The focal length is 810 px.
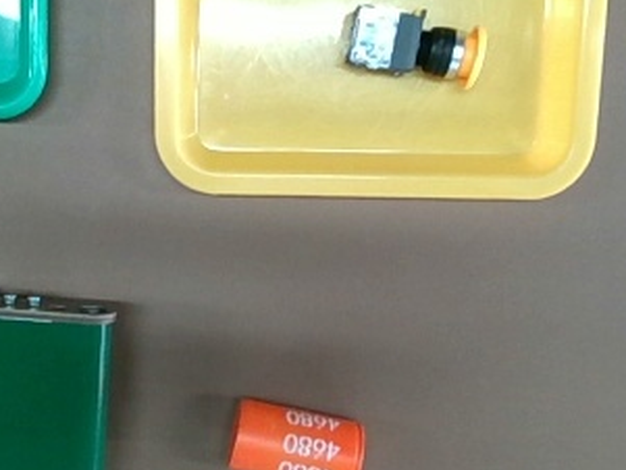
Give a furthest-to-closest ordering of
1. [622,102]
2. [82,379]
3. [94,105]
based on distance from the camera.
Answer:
[622,102]
[94,105]
[82,379]

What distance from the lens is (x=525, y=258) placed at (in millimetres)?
534

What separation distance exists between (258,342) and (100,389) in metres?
0.112

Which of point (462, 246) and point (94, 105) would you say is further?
point (462, 246)

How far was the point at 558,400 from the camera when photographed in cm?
55.2

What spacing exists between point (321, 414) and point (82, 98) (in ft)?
0.833

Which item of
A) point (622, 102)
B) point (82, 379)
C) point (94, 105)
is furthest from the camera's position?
point (622, 102)

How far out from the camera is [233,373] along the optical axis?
1.728ft

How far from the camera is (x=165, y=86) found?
474mm

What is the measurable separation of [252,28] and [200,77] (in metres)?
0.044

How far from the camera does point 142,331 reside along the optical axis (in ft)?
1.692

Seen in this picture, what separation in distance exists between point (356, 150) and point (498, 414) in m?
0.201

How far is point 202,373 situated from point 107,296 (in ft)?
0.263

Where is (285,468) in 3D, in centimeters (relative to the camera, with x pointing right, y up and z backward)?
(-1.8, -14.7, -50.5)

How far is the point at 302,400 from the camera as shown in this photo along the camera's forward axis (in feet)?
1.753

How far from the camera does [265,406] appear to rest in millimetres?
516

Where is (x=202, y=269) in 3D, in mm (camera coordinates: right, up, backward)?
(-72, -22, -513)

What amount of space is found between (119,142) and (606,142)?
30.7 cm

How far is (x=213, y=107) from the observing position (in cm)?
49.7

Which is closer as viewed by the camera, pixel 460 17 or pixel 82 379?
pixel 82 379

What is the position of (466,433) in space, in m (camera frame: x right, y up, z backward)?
(0.101, -0.133, -0.550)

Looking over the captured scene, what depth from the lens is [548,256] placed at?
535 millimetres
